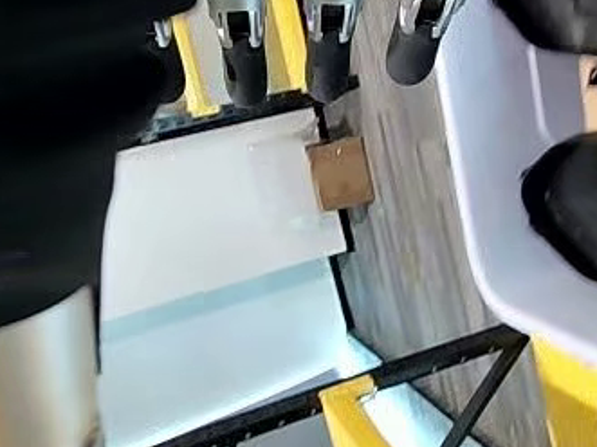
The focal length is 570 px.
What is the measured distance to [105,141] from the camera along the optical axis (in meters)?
0.063

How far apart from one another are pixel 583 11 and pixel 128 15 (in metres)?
0.407

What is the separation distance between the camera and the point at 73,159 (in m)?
0.060

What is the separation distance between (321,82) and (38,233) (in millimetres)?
142

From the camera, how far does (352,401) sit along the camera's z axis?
2.700 ft

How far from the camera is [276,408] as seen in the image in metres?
0.833

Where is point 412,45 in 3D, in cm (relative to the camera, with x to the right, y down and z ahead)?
(3.2, -5.1, 16.0)

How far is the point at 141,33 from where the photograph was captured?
0.200 ft

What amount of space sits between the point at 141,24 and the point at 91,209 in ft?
0.072

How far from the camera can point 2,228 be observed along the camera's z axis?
0.058 m

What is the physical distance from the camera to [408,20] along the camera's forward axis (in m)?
0.152

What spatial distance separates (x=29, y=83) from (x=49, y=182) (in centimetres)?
1.1

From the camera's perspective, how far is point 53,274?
0.065m

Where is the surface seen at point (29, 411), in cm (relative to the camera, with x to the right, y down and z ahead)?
(-3.3, 2.3, 7.1)

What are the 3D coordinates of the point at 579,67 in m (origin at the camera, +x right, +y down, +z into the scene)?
(0.206, -0.115, 0.414)

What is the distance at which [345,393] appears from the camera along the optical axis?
0.832 metres
